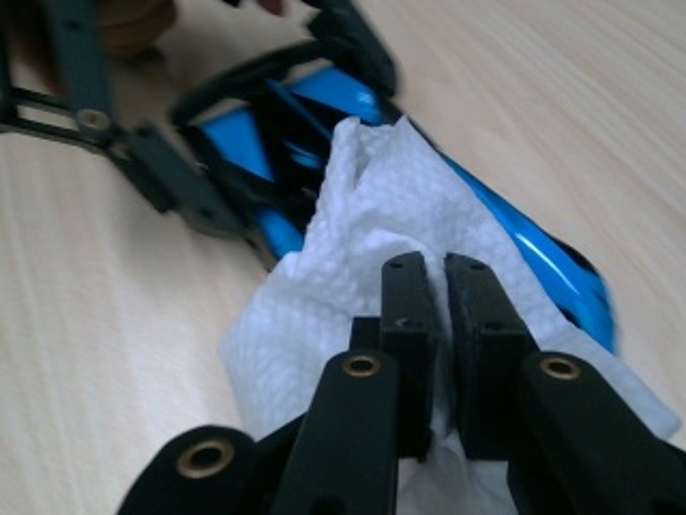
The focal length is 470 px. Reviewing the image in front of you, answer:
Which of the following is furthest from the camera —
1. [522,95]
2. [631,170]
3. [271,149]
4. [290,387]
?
[522,95]

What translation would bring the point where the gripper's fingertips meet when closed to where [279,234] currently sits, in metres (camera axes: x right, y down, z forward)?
(-0.036, -0.013, 0.016)

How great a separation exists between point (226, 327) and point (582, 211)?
12.6cm

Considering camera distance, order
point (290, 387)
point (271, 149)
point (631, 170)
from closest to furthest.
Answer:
point (290, 387) → point (271, 149) → point (631, 170)

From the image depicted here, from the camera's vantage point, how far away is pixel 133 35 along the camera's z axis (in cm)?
19.6

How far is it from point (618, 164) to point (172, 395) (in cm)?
17.3

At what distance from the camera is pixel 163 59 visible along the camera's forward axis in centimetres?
21.9

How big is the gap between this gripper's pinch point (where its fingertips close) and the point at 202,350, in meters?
0.068

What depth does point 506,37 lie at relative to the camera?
218 millimetres

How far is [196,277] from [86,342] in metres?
0.035

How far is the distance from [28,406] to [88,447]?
2.2 centimetres

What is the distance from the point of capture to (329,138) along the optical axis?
14.6 cm

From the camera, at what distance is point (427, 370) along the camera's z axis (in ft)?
0.233

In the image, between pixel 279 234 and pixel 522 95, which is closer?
pixel 279 234

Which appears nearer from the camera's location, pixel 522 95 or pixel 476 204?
pixel 476 204

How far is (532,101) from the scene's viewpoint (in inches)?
7.53

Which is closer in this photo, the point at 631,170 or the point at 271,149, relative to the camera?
the point at 271,149

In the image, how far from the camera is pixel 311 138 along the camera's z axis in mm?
149

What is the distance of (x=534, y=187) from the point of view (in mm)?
165

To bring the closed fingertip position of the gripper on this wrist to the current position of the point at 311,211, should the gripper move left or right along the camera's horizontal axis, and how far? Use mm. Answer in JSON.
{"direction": "left", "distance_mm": 27}

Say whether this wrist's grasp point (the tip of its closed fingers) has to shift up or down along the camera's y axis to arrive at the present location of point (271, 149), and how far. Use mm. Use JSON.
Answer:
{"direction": "up", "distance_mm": 40}

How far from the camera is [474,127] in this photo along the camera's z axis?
18.4 centimetres

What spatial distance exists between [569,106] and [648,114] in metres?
0.033

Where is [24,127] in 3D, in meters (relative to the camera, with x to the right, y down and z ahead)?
(-0.086, -0.035, 0.133)

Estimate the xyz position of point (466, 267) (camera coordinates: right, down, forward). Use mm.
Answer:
(24, 2, 89)

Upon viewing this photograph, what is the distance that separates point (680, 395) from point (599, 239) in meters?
0.054

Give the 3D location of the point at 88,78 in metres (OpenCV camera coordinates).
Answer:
(-0.065, -0.046, 0.125)
